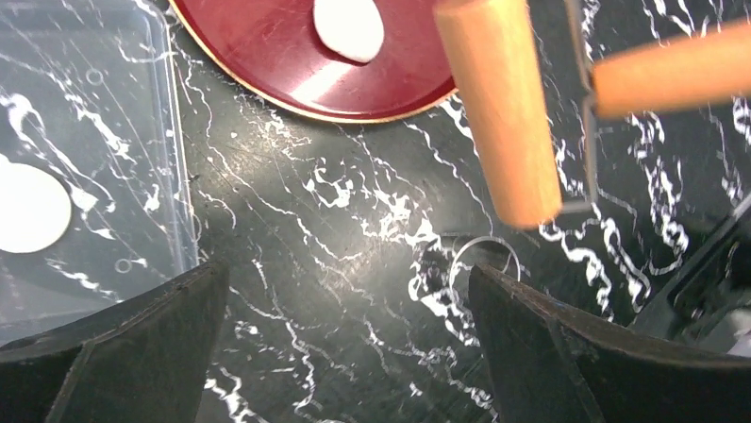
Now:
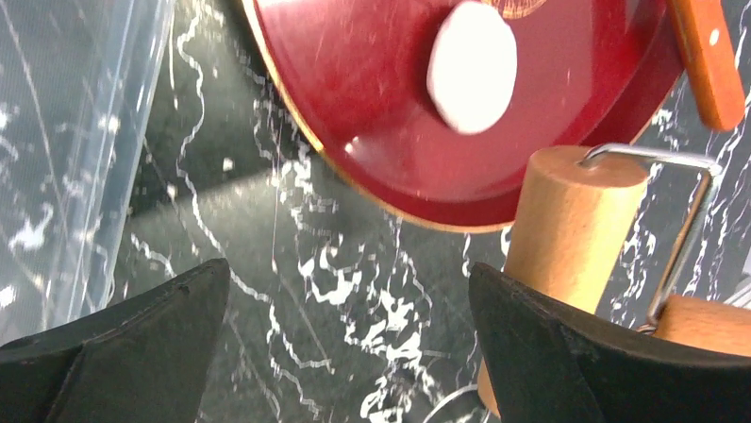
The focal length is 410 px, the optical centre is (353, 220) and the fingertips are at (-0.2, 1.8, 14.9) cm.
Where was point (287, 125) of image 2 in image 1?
[257, 100]
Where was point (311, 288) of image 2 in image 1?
[320, 199]
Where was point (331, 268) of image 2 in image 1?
[327, 182]
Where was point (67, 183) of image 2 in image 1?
[160, 170]
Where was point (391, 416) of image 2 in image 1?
[442, 298]
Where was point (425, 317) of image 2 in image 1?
[425, 204]
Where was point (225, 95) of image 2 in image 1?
[218, 98]
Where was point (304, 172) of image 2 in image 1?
[279, 125]
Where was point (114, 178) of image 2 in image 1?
[180, 160]
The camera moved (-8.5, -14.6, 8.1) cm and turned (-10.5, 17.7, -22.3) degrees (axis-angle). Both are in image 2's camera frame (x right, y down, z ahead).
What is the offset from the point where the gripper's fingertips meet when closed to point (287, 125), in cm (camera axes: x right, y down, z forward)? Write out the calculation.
Match in image 1: (257, 100)
Lens distortion: small
Without the rotation = (257, 100) rotated by (10.5, -17.7, 22.3) degrees = (180, -68)
Disparity in y = -68 - 125 = -193 px
Pixels from centre = -68 - 220 = -288 px
Depth = (focal length * move down - pixels from centre * move ahead) / disparity = (410 * (-14.6) - (-288) * 8.1) / (-193) = (-5986 - (-2332.8)) / (-193) = -3653.2 / (-193) = 18.9 cm
Right of the camera = (x - centre x) * depth / focal length = (287 - 353) * 18.9 / 410 = -3.0 cm
Down from the camera = (y - centre y) * depth / focal length = (125 - 220) * 18.9 / 410 = -4.4 cm
Offset = (right, down, depth) - fingertips = (-3.0, -4.4, 18.9) - (-0.2, 1.8, 14.9) = (-2.8, -6.2, 4.0) cm
Would closing now pinch that exact spot? no
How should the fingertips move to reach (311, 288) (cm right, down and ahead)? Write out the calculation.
Match in image 1: (320, 199)
Lens distortion: small
Without the rotation = (320, 199) rotated by (10.5, -17.7, 22.3) degrees = (212, 80)
Disparity in y = 80 - 288 = -208 px
Pixels from centre = 80 - 220 = -140 px
Depth = (focal length * move down - pixels from centre * move ahead) / disparity = (410 * (-14.6) - (-140) * 8.1) / (-208) = (-5986 - (-1134)) / (-208) = -4852 / (-208) = 23.3 cm
Right of the camera = (x - centre x) * depth / focal length = (311 - 353) * 23.3 / 410 = -2.4 cm
Down from the camera = (y - centre y) * depth / focal length = (288 - 220) * 23.3 / 410 = 3.9 cm
Offset = (right, down, depth) - fingertips = (-2.4, 3.9, 23.3) - (-0.2, 1.8, 14.9) = (-2.2, 2.1, 8.4) cm
Would closing now pinch that exact spot? no
